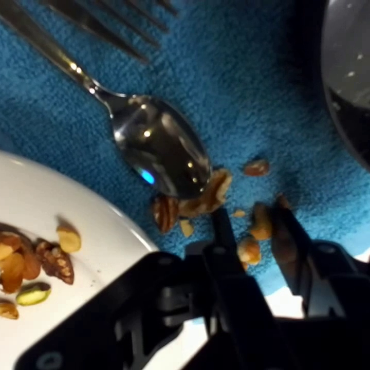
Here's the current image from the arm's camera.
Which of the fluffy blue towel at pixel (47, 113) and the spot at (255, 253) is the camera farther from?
the spot at (255, 253)

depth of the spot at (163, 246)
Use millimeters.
179 millimeters

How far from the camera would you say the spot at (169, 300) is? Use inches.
4.5 inches

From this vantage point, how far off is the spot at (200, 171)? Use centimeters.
15.5 centimeters

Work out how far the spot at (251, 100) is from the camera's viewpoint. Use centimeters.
14.9 centimeters

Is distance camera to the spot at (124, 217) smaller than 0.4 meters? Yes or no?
yes

